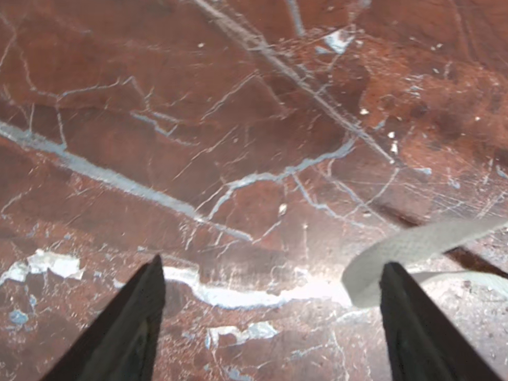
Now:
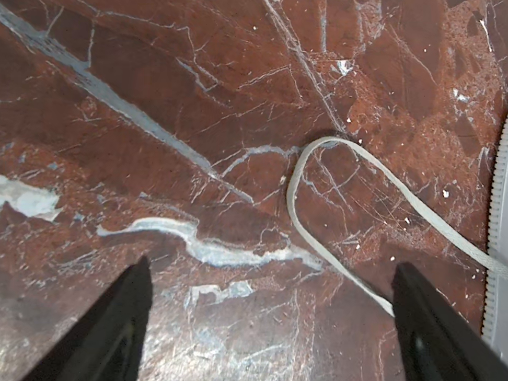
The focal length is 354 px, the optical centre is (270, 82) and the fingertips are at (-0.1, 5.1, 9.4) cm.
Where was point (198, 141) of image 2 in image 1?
[175, 188]
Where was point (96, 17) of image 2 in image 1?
[57, 102]
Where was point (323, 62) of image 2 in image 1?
[303, 48]
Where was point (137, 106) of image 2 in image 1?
[112, 170]
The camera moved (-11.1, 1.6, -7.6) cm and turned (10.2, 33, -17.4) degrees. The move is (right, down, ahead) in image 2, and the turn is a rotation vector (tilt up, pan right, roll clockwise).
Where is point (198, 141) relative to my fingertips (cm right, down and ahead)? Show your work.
Same point in image 1: (175, 188)
Lens distortion: small
Corrected for the turn = (175, 188) rotated by (-10.2, -33, 17.4) degrees = (-215, 240)
Parallax in x = -215 - 198 = -413 px
Pixels from centre = -215 - 270 = -485 px
Depth = (focal length × move right - pixels from centre × move ahead) / parallax = (354 × (-11.1) - (-485) × (-7.6)) / (-413) = (-3929.4 - 3686) / (-413) = -7615.4 / (-413) = 18.4 cm
Right of the camera ≈ -3.8 cm
Down from the camera ≈ 2.9 cm
From the fingertips = (right, down, depth) - fingertips = (-3.8, 2.9, 18.4) - (-0.1, 5.1, 9.4) = (-3.7, -2.2, 9.0) cm
Between the fingers? no
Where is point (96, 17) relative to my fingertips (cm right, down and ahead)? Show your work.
Same point in image 1: (57, 102)
Lens distortion: small
Corrected for the turn = (57, 102) rotated by (-10.2, -33, 17.4) degrees = (-466, 36)
Parallax in x = -466 - 96 = -562 px
Pixels from centre = -466 - 270 = -736 px
Depth = (focal length × move right - pixels from centre × move ahead) / parallax = (354 × (-11.1) - (-736) × (-7.6)) / (-562) = (-3929.4 - 5593.6) / (-562) = -9523 / (-562) = 16.9 cm
Right of the camera ≈ -8.3 cm
Down from the camera ≈ -2.9 cm
From the fingertips = (right, down, depth) - fingertips = (-8.3, -2.9, 16.9) - (-0.1, 5.1, 9.4) = (-8.2, -8.0, 7.5) cm
Between the fingers? no
